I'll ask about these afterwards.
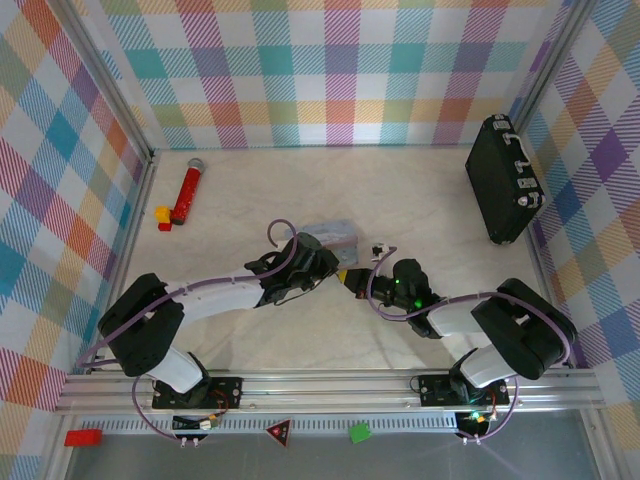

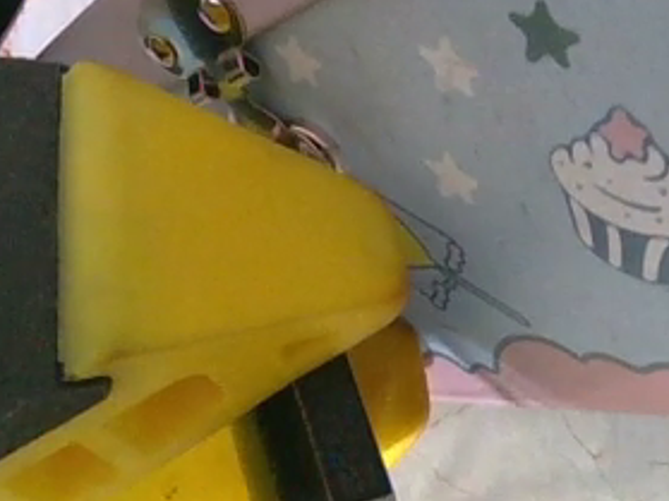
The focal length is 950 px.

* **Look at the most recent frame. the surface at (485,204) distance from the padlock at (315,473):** 34 mm
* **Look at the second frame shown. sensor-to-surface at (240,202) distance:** 95 mm
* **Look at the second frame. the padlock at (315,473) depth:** 101 mm
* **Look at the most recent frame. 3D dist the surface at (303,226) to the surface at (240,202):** 7 mm
